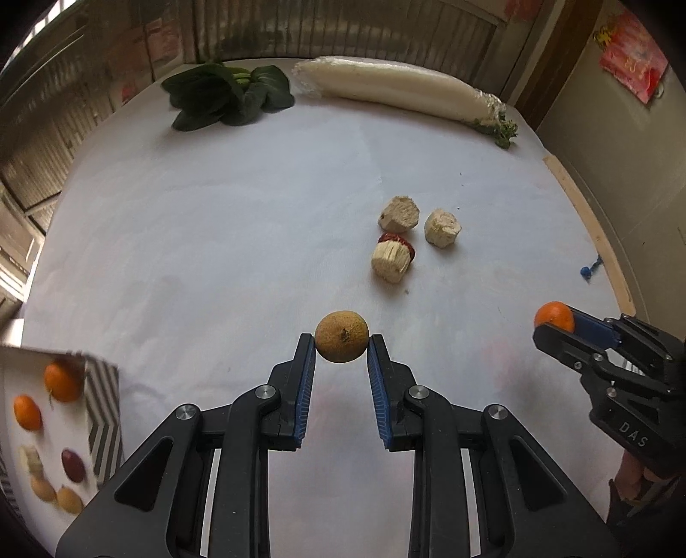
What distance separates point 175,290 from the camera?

163 millimetres

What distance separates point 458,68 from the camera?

406 millimetres

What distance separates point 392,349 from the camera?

166 millimetres

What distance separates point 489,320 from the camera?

185 millimetres

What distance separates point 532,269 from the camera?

217 millimetres

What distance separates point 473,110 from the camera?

292 millimetres

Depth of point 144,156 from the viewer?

221 millimetres

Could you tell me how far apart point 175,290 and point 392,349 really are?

156 millimetres

